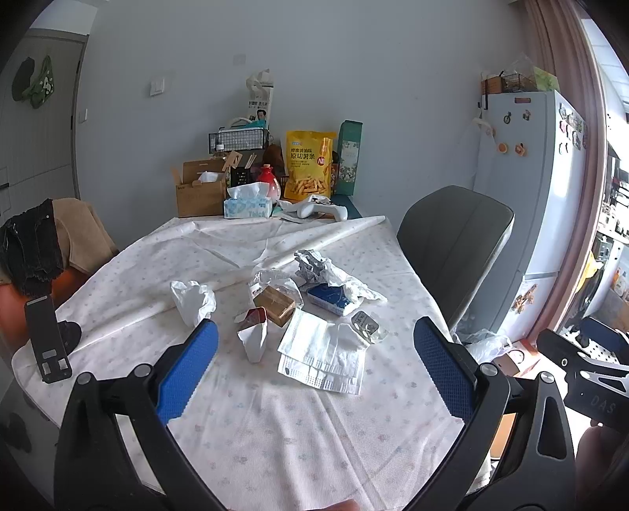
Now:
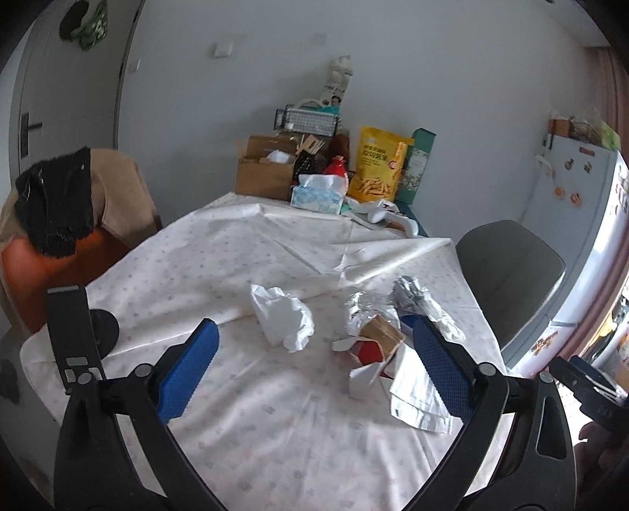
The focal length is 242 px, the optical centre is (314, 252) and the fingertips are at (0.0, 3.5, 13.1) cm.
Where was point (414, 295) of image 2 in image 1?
[314, 266]
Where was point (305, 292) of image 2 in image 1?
[220, 283]
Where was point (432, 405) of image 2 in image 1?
[335, 366]
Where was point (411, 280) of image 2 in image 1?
[308, 253]
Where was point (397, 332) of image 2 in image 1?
[287, 298]
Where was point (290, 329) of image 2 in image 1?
[196, 309]
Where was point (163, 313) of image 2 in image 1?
[112, 316]
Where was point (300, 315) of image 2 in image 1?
[203, 296]
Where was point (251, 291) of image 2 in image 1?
[172, 286]
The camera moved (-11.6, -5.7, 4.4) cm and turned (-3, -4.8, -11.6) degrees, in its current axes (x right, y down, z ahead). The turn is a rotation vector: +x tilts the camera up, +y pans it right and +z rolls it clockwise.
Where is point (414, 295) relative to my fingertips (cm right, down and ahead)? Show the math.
Match in image 1: (314, 266)
Lens distortion: too large to triangulate
Estimated depth ≈ 32.7 cm
Right of the camera ≈ 14.5 cm
Down from the camera ≈ 6.3 cm
Offset = (right, down, depth) - fingertips = (14.5, 6.3, 32.7) - (0.0, 3.5, 13.1) = (14.5, 2.8, 19.6) cm
If I closed now, would that point be between the fingertips? no
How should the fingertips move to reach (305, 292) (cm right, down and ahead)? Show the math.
Match in image 1: (220, 283)
Lens distortion: too large to triangulate
Estimated depth ≈ 34.9 cm
Right of the camera = (x - centre x) × depth / focal length = (305 - 314) × 34.9 / 242 = -1.3 cm
Down from the camera = (y - centre y) × depth / focal length = (292 - 252) × 34.9 / 242 = 5.8 cm
Offset = (right, down, depth) - fingertips = (-1.3, 5.8, 34.9) - (0.0, 3.5, 13.1) = (-1.3, 2.3, 21.8) cm
If I closed now, would that point be between the fingertips? no
